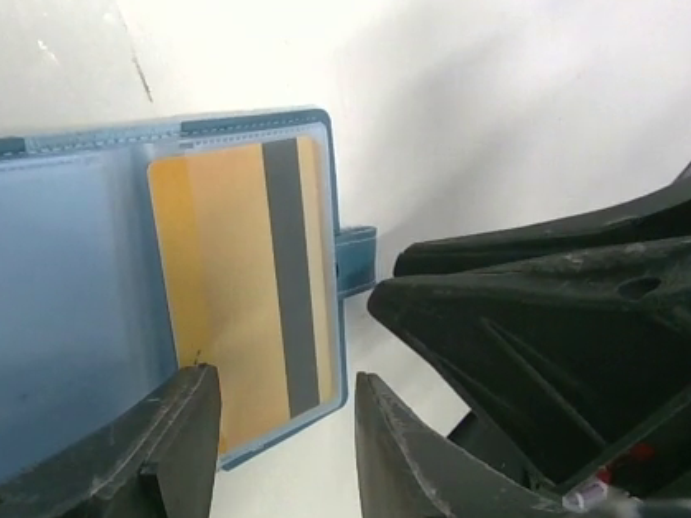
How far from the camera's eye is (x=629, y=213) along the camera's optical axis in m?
0.196

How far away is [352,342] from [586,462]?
0.089m

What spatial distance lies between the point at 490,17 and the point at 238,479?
8.29 inches

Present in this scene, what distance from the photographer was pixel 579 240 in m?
0.198

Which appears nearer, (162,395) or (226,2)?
(162,395)

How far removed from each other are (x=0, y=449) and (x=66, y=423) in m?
0.016

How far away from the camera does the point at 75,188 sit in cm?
14.8

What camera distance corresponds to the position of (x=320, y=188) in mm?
203

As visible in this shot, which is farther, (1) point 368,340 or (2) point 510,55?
(2) point 510,55

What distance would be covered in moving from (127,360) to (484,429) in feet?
0.698

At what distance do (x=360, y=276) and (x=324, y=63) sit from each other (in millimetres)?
71

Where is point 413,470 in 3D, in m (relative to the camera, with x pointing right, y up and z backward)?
(0.009, -0.028, -0.085)

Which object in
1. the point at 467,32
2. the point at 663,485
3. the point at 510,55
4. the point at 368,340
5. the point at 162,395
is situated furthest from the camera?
the point at 510,55

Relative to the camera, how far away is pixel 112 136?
155mm

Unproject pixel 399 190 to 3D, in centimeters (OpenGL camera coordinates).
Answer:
(2.0, 2.5, -24.7)

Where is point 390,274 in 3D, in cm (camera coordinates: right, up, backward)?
(1.7, -0.6, -24.8)

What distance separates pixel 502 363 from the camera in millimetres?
190

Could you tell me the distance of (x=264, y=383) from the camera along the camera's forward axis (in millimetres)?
192

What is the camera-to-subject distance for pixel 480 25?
0.275 m

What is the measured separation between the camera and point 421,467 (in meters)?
0.086

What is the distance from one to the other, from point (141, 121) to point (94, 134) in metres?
0.013

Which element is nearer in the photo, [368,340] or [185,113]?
[185,113]

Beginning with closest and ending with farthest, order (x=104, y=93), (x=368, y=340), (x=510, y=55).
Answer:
(x=104, y=93) < (x=368, y=340) < (x=510, y=55)
